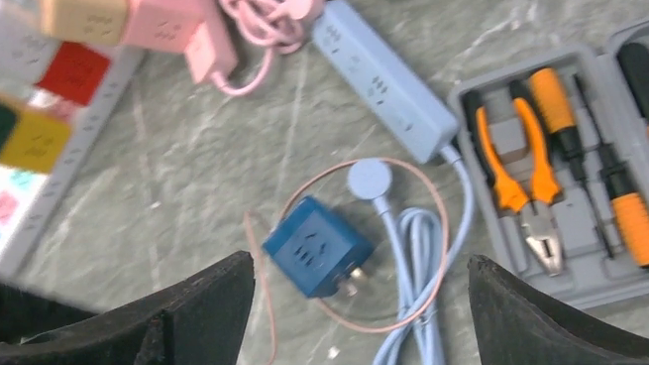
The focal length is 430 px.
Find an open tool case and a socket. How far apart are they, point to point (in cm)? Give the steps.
Open tool case: pixel (632, 152), depth ~ 32.3 cm
Socket: pixel (317, 246), depth ~ 33.4 cm
Offset in the image plane ~ 25.0 cm
Depth offset = 33.4 - 32.3 = 1.1 cm
Distance = sqrt(offset in the image plane**2 + depth offset**2) = sqrt(25.0**2 + 1.1**2) = 25.0 cm
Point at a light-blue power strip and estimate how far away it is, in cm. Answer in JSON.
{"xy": [384, 77], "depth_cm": 35.7}
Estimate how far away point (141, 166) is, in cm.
46.1
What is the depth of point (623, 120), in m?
0.33
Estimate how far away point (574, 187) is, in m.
0.34
